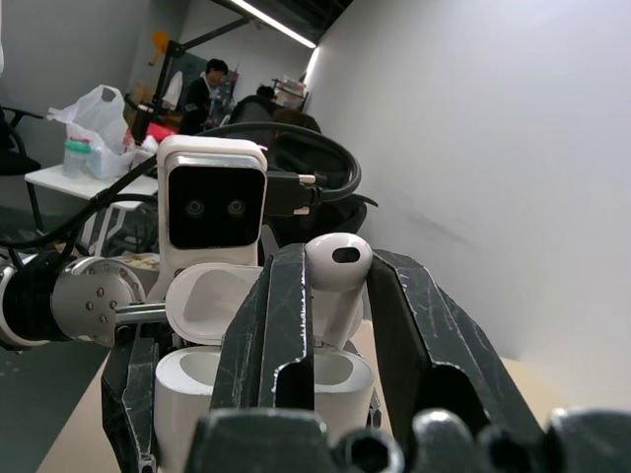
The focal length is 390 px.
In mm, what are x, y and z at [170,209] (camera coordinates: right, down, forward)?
(-55, -10, 151)

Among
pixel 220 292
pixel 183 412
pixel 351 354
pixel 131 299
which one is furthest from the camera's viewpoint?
pixel 131 299

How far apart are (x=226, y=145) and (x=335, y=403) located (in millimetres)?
108

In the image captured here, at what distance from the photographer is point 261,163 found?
0.16 meters

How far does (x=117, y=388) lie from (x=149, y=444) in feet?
0.06

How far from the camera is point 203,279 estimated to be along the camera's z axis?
0.14 meters

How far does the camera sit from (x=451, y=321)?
2.58 inches

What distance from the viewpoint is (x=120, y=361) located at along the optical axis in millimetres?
115

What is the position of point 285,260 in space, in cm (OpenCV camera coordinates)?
(-0.6, 0.5, 8.4)

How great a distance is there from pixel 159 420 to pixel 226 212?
0.282 ft

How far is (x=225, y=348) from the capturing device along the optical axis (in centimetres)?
6.2

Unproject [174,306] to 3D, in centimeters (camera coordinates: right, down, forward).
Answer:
(-4.9, 2.6, 13.8)

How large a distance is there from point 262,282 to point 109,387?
6.2 cm

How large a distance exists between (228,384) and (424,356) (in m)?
0.03

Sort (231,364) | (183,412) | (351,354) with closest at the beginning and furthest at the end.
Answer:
1. (231,364)
2. (183,412)
3. (351,354)

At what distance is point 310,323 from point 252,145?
116mm

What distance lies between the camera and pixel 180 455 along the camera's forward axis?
0.295ft

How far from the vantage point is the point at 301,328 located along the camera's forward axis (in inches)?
2.48

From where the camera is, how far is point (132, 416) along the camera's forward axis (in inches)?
3.82

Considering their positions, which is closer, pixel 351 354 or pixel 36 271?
pixel 351 354

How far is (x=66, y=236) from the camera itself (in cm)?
27.5

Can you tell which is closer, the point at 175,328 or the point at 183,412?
the point at 183,412

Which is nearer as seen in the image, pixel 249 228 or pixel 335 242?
pixel 335 242
